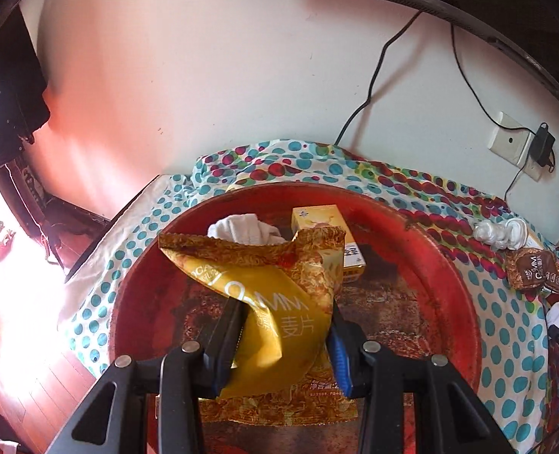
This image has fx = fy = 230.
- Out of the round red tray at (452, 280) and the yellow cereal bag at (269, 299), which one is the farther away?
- The round red tray.
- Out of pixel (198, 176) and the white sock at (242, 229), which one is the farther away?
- Pixel (198, 176).
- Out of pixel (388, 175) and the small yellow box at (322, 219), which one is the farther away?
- Pixel (388, 175).
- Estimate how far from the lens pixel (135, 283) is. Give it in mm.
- Approximately 172 mm.
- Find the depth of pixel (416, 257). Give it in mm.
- Approximately 234 mm.
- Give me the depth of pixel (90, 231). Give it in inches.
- Approximately 37.2 in.
